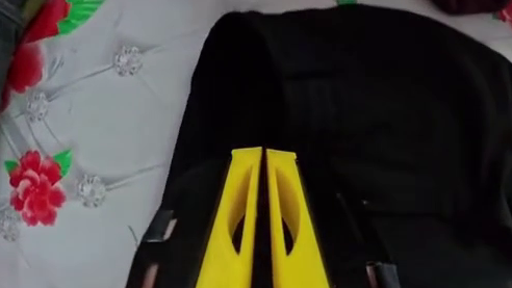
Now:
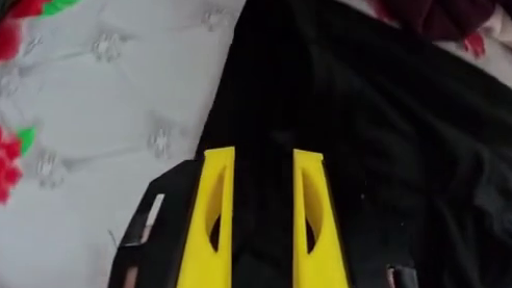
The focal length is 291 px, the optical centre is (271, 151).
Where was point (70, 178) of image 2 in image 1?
[110, 195]
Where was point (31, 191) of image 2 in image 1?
[76, 211]
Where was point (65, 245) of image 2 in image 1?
[114, 257]
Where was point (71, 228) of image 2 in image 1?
[117, 240]
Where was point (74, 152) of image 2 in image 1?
[111, 169]
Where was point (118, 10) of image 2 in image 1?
[133, 20]
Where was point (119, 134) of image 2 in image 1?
[152, 148]
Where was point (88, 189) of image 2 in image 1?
[130, 204]
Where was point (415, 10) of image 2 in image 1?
out of view
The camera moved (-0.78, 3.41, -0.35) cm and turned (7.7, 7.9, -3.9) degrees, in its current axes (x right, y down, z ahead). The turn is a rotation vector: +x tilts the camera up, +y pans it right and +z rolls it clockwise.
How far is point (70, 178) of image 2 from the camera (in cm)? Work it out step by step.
Same point in image 1: (110, 195)
Lens distortion: too large to triangulate
Estimated depth ≈ 20.7 cm
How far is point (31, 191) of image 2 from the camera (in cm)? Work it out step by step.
Same point in image 1: (76, 211)
Lens distortion: too large to triangulate
Estimated depth ≈ 19.5 cm
